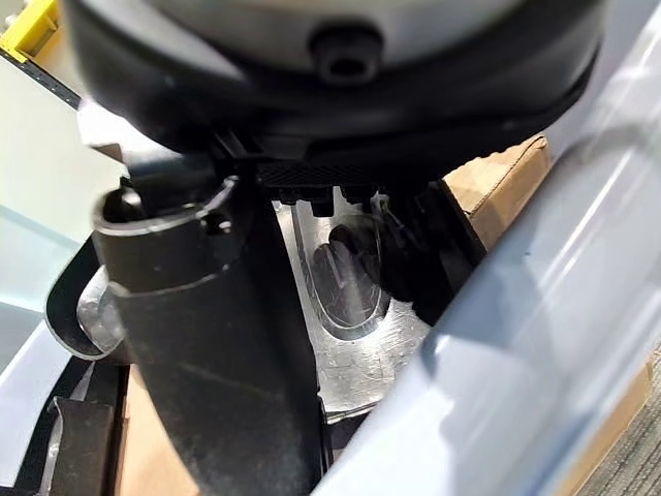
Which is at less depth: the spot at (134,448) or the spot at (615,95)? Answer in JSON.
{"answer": "spot at (615,95)"}
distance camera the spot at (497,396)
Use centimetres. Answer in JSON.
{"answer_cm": 6.1}
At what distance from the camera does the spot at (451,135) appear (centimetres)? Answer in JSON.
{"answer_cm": 5.8}
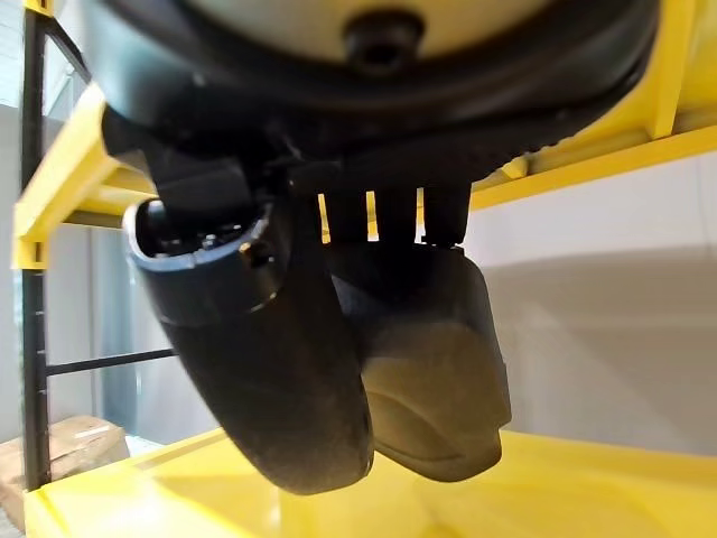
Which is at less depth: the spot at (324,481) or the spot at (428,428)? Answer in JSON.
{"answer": "spot at (324,481)"}
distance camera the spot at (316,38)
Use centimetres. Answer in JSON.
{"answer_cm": 4.2}
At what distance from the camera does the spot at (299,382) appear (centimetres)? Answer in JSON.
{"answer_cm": 6.8}
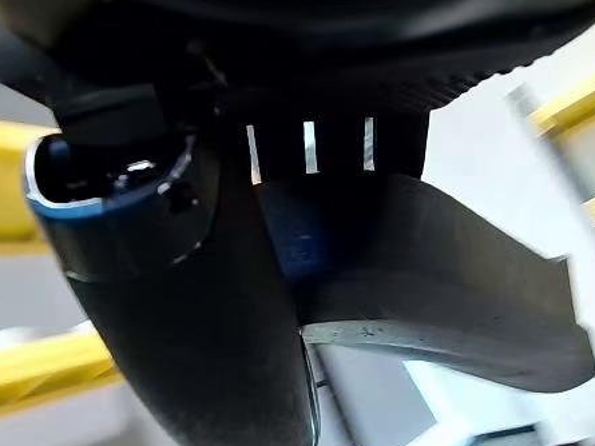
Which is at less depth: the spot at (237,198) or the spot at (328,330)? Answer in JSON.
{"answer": "spot at (237,198)"}
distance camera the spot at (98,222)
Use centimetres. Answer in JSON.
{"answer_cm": 6.4}
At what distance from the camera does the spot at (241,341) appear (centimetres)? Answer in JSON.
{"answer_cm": 8.7}
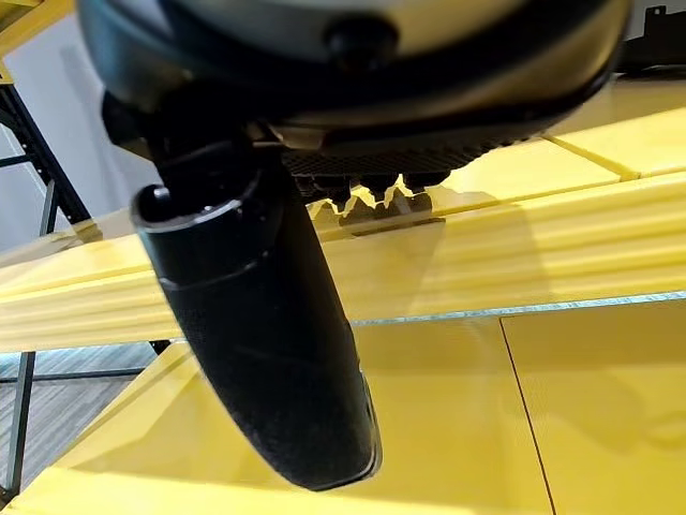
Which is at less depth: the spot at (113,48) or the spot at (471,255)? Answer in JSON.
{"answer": "spot at (113,48)"}
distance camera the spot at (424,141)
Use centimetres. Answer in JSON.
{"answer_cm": 5.6}
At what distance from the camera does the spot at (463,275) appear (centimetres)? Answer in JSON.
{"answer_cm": 13.0}
